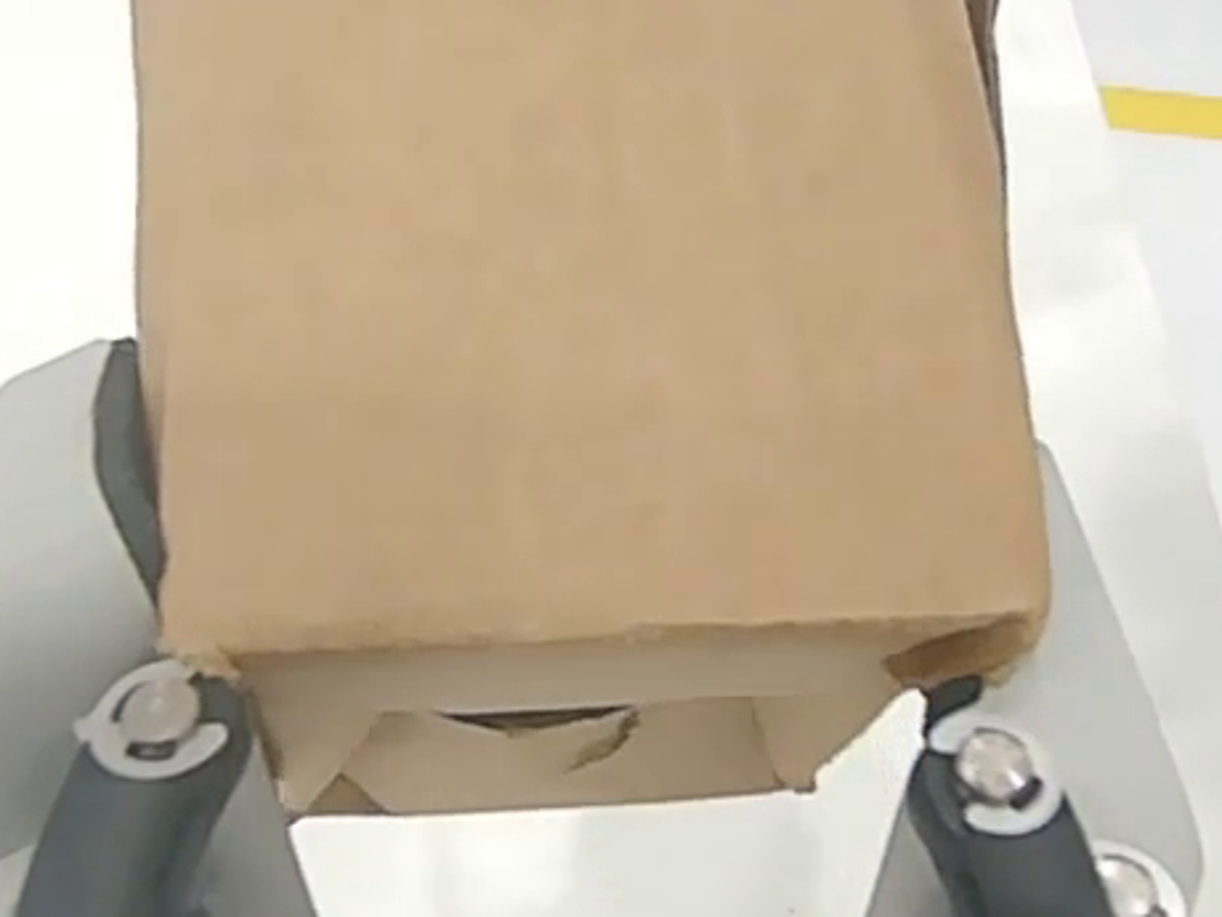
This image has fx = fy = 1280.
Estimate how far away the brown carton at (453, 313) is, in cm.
10.5
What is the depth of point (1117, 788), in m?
0.097
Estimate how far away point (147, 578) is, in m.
0.102
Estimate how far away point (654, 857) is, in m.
0.329
